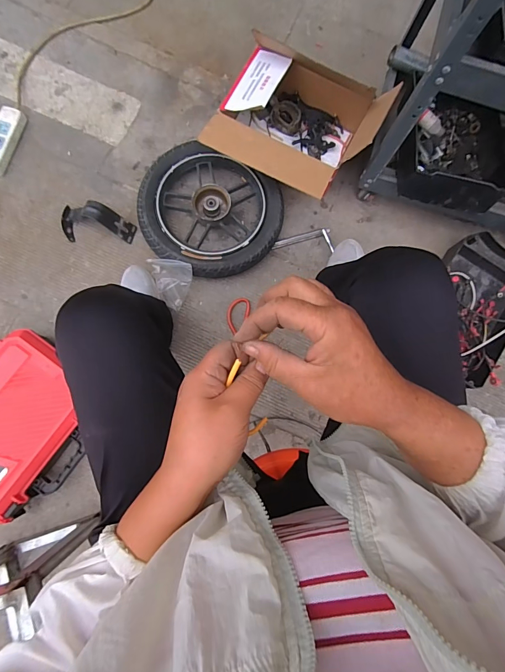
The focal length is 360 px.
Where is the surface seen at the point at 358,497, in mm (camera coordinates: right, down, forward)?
(78, 120, 262)

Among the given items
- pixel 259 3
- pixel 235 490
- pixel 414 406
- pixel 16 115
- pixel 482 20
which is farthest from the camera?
pixel 259 3

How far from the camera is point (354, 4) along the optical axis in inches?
42.89

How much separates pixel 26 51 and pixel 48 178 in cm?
39.3

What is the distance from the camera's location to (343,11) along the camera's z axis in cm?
108.3

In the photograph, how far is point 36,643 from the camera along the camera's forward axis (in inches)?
9.96

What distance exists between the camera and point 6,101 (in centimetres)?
97.1

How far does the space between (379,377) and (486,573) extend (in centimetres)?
12.0

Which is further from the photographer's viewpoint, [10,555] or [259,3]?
[259,3]

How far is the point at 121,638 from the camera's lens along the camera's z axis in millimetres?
182

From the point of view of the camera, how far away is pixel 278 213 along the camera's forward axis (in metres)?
0.89

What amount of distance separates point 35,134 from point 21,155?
0.07 m

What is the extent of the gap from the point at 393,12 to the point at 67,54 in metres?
0.98

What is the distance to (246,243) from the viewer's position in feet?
2.91

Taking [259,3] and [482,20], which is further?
[259,3]

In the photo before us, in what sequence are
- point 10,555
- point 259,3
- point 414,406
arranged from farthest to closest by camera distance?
1. point 259,3
2. point 10,555
3. point 414,406

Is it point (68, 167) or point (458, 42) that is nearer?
point (458, 42)

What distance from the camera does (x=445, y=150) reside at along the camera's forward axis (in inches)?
33.02

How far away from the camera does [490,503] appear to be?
26.3 cm

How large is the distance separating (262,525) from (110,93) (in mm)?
1182

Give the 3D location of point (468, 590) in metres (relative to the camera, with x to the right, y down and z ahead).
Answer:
(0.120, 0.142, 0.198)

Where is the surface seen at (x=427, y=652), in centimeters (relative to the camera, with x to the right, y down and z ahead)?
(8.1, 14.7, 16.5)

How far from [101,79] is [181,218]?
18.54 inches
